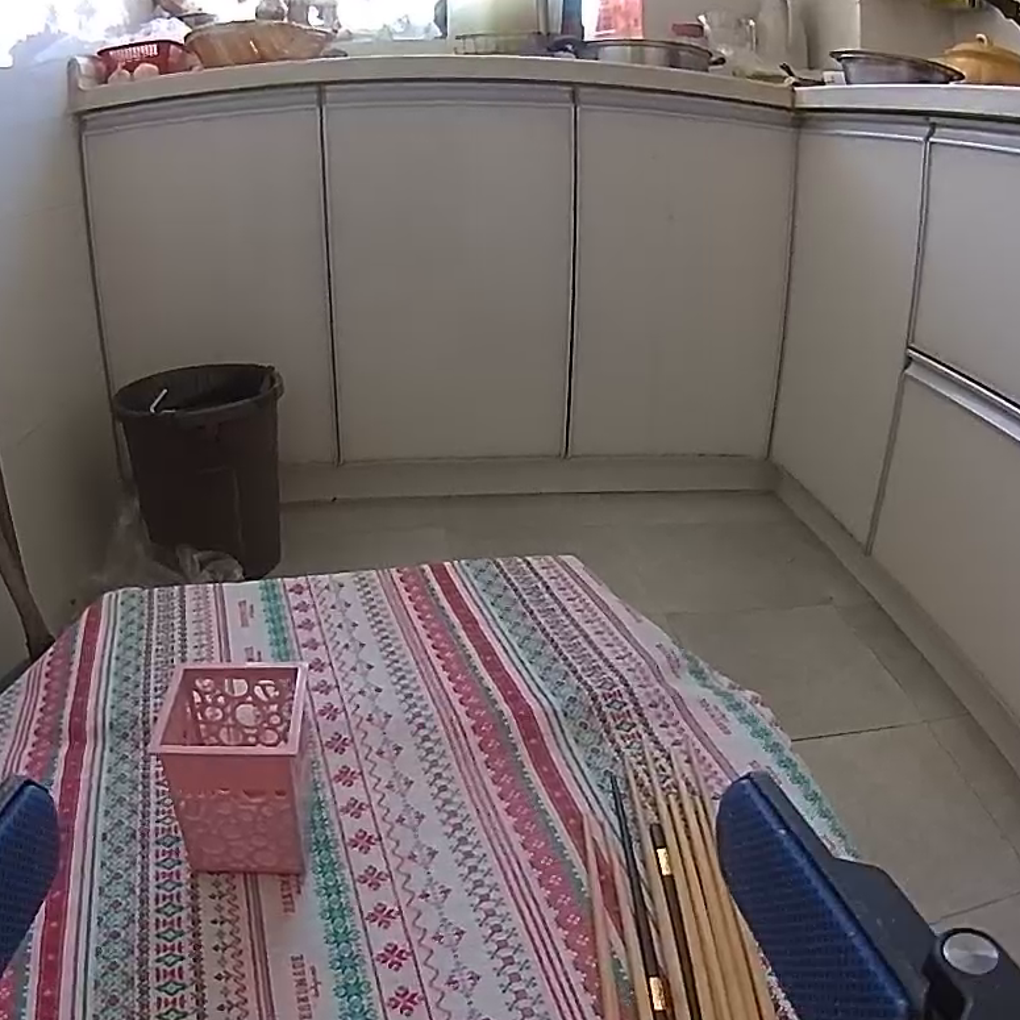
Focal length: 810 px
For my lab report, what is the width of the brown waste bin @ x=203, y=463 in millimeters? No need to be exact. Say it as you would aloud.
two hundred twenty millimetres

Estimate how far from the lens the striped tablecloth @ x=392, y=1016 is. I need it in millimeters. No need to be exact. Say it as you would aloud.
three hundred fifty-two millimetres

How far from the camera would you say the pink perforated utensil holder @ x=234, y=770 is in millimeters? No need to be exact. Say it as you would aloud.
three hundred ninety-four millimetres

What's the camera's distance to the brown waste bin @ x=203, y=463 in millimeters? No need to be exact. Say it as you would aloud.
one thousand one hundred seven millimetres

